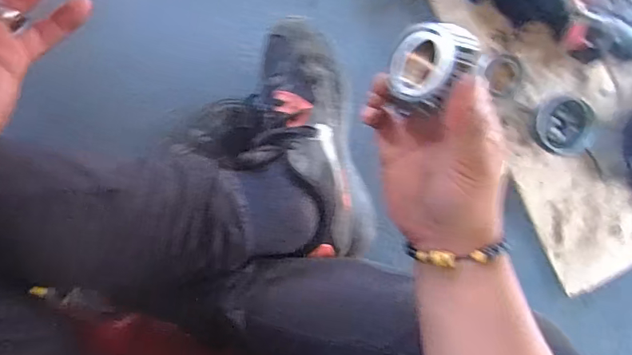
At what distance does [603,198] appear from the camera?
65.2 cm

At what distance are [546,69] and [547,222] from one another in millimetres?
199

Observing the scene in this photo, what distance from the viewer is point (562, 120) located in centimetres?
61.7

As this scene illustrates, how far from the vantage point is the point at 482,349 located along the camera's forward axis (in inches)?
12.84

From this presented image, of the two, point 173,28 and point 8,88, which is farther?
point 173,28

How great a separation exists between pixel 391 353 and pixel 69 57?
48.2cm

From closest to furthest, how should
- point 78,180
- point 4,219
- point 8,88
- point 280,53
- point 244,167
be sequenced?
point 8,88 → point 4,219 → point 78,180 → point 244,167 → point 280,53

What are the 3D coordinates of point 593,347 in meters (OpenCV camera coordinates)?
(0.370, 0.232, 0.674)

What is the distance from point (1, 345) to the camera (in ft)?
1.07

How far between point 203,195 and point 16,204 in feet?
0.49

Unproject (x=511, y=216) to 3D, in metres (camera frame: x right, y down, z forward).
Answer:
(0.256, 0.053, 0.654)

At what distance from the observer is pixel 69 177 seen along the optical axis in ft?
1.17

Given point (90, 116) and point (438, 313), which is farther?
point (90, 116)

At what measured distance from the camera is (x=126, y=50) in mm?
555

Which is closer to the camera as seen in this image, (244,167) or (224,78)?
(244,167)

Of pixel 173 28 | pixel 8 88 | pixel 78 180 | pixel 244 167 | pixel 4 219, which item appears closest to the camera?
pixel 8 88

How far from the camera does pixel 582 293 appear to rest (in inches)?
26.24

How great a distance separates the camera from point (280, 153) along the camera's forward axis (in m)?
0.47

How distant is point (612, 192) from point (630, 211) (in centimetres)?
3.5

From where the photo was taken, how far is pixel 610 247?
65.7 centimetres

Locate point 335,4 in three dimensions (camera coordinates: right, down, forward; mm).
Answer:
(20, -213, 583)

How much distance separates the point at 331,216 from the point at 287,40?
19.7 cm

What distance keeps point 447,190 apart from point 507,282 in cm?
8.1
